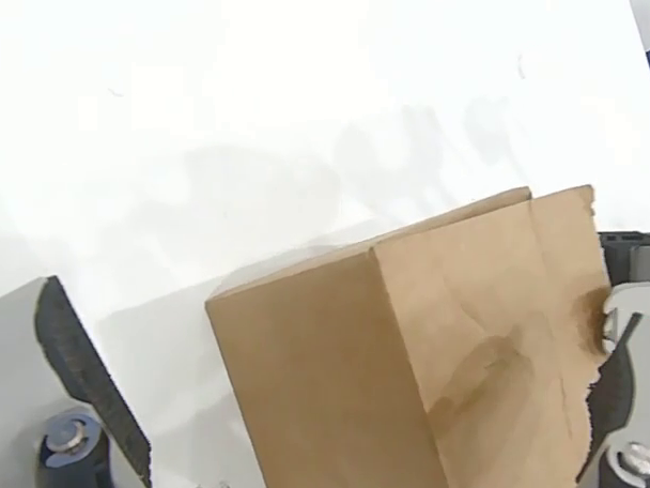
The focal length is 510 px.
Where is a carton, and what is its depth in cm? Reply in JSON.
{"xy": [420, 383], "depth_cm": 11.4}
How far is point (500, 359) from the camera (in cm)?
13.0
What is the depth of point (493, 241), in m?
0.131
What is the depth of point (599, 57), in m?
0.445
